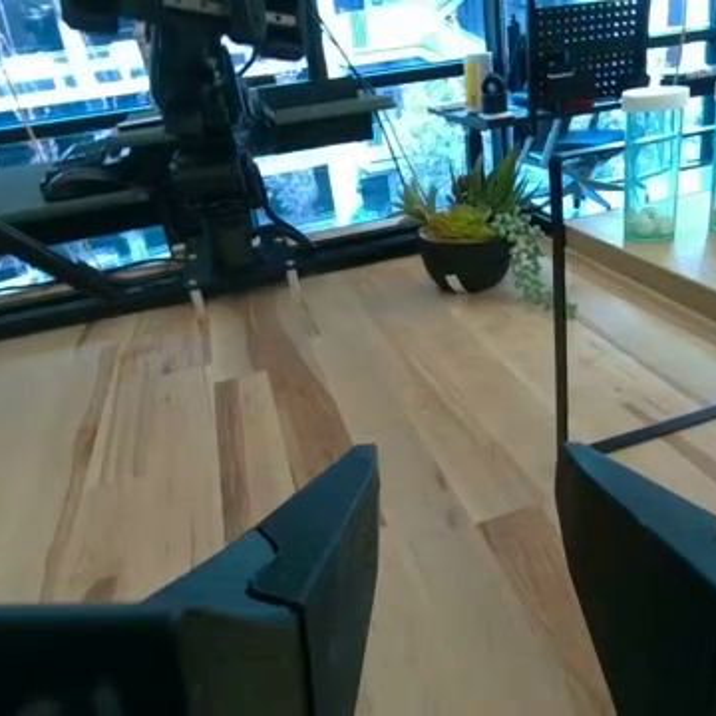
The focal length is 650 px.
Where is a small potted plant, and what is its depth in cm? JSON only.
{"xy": [480, 235], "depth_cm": 61.7}
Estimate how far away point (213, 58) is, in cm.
56.9
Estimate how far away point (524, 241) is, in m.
0.652
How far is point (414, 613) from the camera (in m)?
0.306
